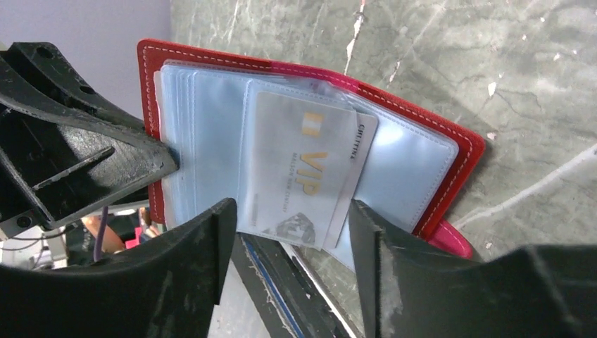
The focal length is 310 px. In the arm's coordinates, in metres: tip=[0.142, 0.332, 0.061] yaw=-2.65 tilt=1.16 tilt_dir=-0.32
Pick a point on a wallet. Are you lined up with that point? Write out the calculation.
Wallet: pixel (202, 84)
Where the gripper would land if it went straight down: (292, 205)
Offset right in the image ≈ -0.012 m
Offset up in the image ≈ 0.056 m
Image right, in the arm's axes = (cos(yaw), sin(yaw)) = (cos(-2.65), sin(-2.65)) = (-0.882, -0.472)
Image up, in the arm's axes = (-sin(yaw), cos(yaw)) = (0.472, -0.882)
Move = offset right · image right + offset up · image up = -0.012 · (-0.882, -0.472) + 0.056 · (0.472, -0.882) = (0.037, -0.044) m
Target = tip + move = (0.142, 0.332) + (0.037, -0.044) = (0.179, 0.288) m
Length of the move = √(0.037² + (-0.044)²) = 0.057 m
Lined up (within 0.02 m)? 0.057 ≥ 0.02, so no
